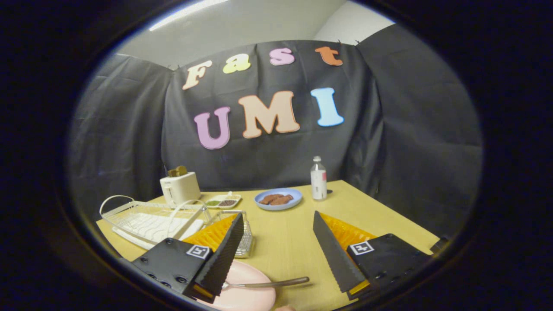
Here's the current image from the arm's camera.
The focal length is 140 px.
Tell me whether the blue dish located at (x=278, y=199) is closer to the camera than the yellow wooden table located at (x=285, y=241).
nope
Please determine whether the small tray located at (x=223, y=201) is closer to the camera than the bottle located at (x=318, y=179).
nope
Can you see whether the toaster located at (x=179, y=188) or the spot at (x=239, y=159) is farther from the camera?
spot at (x=239, y=159)
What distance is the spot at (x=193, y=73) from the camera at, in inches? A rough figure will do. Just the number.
33
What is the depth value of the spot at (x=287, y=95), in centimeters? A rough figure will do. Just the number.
83
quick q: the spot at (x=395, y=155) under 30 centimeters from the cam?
nope
